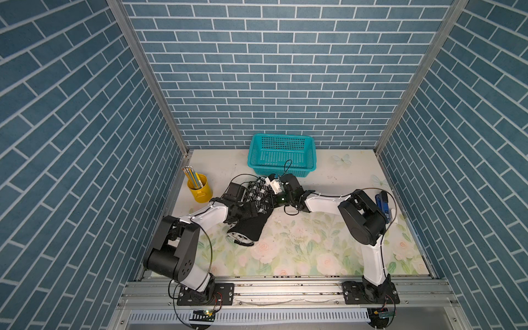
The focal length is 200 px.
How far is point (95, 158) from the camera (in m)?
0.638
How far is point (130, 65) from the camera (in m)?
0.806
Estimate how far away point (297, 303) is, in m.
0.741
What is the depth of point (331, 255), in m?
0.842
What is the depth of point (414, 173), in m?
0.962
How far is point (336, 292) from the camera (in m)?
0.767
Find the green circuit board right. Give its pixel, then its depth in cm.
(382, 314), 71.7 cm
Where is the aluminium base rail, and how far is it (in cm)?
(252, 293), 76.6 cm
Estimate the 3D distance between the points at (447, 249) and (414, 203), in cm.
23.4
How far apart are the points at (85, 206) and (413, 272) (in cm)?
117.7
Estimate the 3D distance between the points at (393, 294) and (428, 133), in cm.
66.5
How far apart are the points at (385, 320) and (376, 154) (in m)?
0.870
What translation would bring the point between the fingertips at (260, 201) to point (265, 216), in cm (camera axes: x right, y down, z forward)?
2.5, 6.4, -1.4
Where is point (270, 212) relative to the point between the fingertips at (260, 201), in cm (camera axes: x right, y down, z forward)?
4.8, 5.2, -0.2
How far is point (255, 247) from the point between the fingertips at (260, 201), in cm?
19.9
